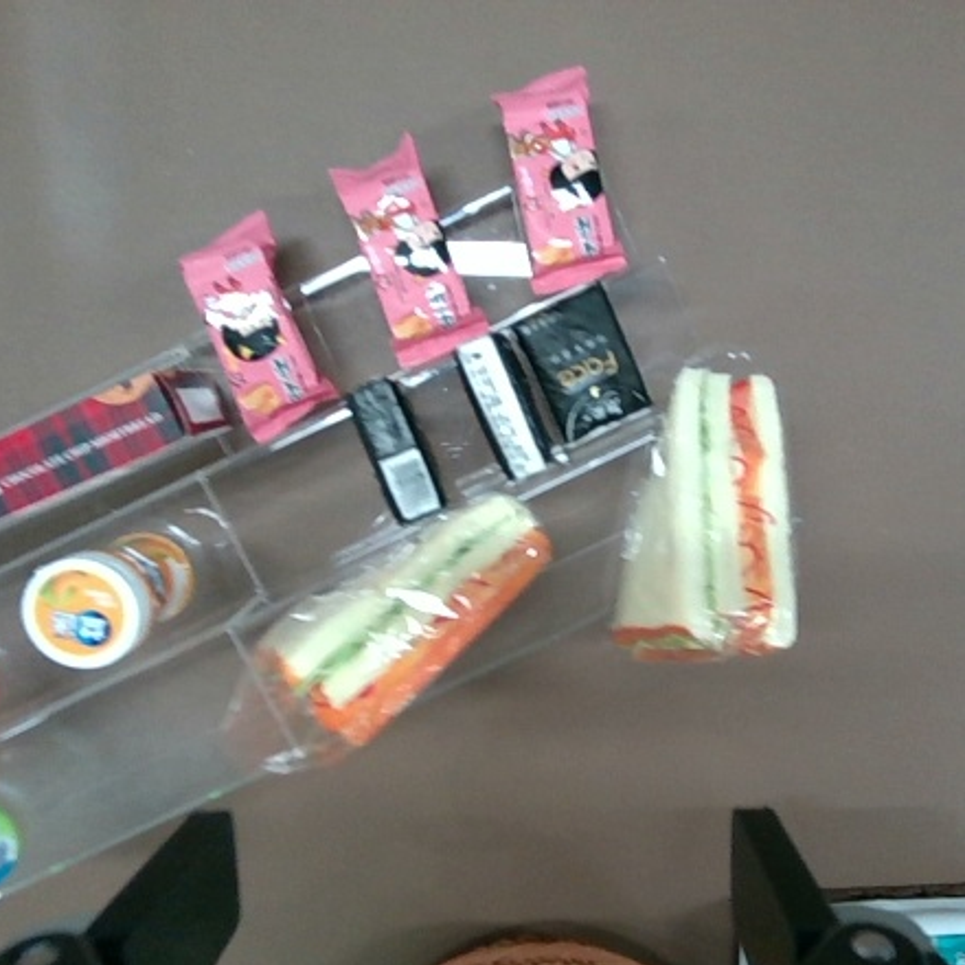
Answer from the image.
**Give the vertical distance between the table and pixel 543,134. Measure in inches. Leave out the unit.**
2.7

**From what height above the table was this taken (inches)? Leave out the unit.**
22.6

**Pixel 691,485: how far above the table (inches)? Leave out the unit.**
8.3

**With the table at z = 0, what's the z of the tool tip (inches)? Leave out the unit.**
16.8

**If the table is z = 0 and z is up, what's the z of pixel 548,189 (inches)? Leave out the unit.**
2.7

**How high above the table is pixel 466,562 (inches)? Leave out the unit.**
7.6

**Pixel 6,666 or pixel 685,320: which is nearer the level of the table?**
pixel 685,320

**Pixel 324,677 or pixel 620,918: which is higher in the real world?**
pixel 324,677

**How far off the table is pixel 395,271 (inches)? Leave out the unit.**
2.7

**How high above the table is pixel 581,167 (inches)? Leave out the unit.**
2.7

